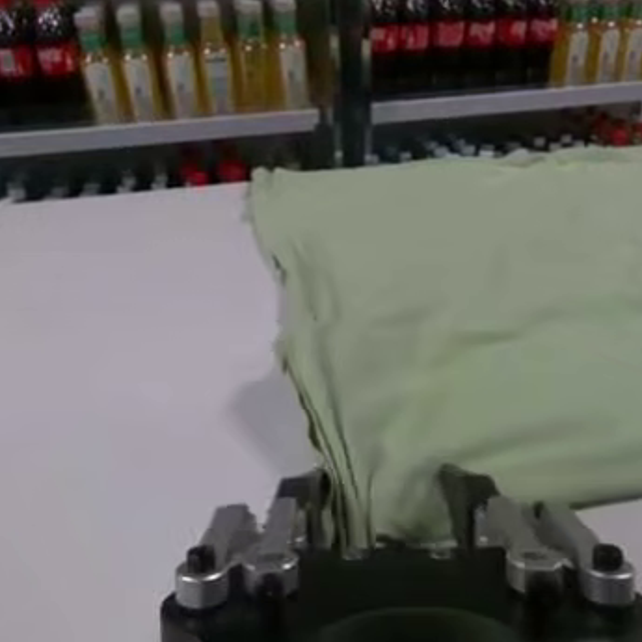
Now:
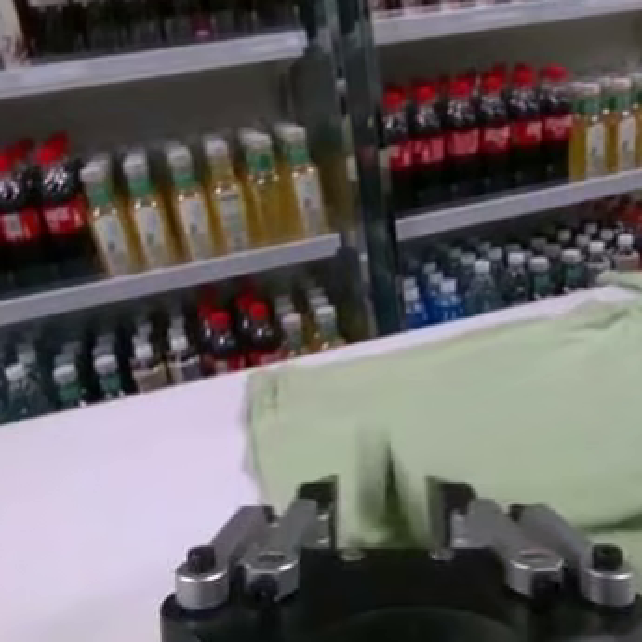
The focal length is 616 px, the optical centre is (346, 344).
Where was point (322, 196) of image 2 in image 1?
[306, 70]
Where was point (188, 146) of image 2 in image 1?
[181, 2]
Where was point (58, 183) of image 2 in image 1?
[52, 24]
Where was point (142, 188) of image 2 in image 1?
[133, 40]
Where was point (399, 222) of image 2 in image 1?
[376, 105]
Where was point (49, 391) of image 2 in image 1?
hidden
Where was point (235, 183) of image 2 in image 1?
[224, 46]
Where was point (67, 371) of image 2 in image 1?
hidden
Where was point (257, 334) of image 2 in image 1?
hidden
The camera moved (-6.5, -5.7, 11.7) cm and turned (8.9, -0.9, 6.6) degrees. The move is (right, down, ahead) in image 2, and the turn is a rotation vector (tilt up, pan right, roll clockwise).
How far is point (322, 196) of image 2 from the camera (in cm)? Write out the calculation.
Match in image 1: (306, 70)
Lens distortion: small
With the camera's turn undone = (306, 70) rotated by (-8.9, 0.9, -6.6) degrees = (293, 183)
Shift in x = 293 - 322 = -29 px
Pixels from centre = 293 - 346 = -53 px
Depth = (focal length * move right - pixels from centre * move ahead) / shift = (616 * (-6.5) - (-53) * 11.7) / (-29) = (-4004 - (-620.1)) / (-29) = -3383.9 / (-29) = 116.7 cm
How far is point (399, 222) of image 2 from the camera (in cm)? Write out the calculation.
Match in image 1: (376, 105)
Lens distortion: small
With the camera's turn undone = (376, 105) rotated by (-8.9, 0.9, -6.6) degrees = (363, 207)
Shift in x = 363 - 399 = -36 px
Pixels from centre = 363 - 346 = 17 px
Depth = (focal length * move right - pixels from centre * move ahead) / shift = (616 * (-6.5) - 17 * 11.7) / (-36) = (-4004 - 198.9) / (-36) = -4202.9 / (-36) = 116.7 cm
